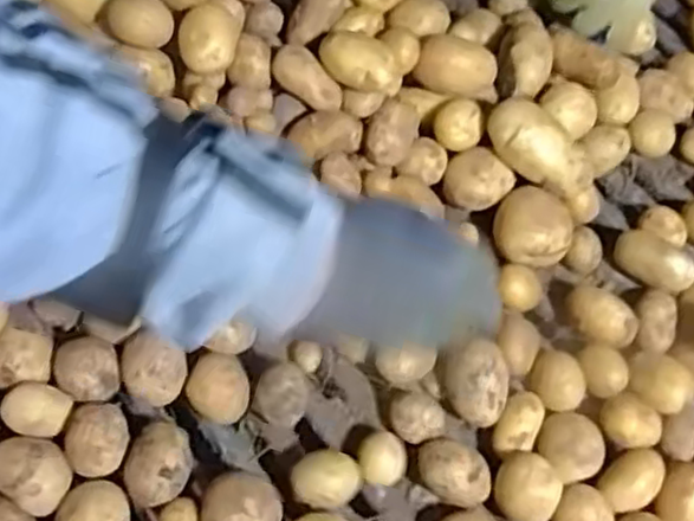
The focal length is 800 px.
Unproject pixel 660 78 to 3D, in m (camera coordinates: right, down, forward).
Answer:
(0.266, -0.155, 0.671)

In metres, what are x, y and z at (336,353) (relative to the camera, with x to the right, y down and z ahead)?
(-0.008, 0.064, 0.576)

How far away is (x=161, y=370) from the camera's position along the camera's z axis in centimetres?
52.9

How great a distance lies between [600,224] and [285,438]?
0.302 m

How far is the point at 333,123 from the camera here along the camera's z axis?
0.574 metres

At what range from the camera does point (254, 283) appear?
1.295 feet

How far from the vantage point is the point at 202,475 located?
21.62 inches

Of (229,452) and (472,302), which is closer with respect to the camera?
(472,302)

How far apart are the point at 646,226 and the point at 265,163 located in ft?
1.167

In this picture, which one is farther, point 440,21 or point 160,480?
point 440,21

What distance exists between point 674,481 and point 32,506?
407mm

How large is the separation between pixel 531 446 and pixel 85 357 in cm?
30.1

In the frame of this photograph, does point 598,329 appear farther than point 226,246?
Yes

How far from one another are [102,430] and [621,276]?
1.288ft

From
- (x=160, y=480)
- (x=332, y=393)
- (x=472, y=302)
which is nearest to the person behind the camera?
(x=472, y=302)

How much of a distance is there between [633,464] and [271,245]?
0.995 ft

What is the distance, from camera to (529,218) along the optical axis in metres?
0.592

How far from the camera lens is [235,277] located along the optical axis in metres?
0.393

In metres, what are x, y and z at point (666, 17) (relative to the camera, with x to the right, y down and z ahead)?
(0.302, -0.231, 0.743)

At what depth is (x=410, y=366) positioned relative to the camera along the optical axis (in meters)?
0.557

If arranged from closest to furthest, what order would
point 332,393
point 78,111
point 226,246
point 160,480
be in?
point 78,111 → point 226,246 → point 160,480 → point 332,393

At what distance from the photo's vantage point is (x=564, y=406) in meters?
0.559

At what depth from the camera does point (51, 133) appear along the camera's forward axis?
0.342 meters
